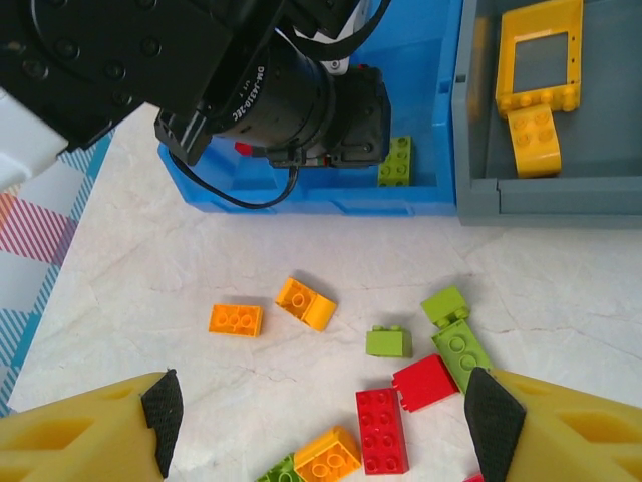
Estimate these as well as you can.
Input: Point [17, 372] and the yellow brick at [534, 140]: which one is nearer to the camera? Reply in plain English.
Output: It's the yellow brick at [534, 140].
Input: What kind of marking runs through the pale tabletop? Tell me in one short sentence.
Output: It has faint, marble-like veins.
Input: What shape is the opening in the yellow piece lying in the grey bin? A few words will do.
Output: Roughly rectangular
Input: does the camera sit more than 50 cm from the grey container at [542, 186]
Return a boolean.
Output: False
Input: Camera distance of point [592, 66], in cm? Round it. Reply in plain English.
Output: Roughly 35 cm from the viewpoint.
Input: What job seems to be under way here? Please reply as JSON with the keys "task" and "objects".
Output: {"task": "sorting toy bricks into bins", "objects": "toy building bricks"}
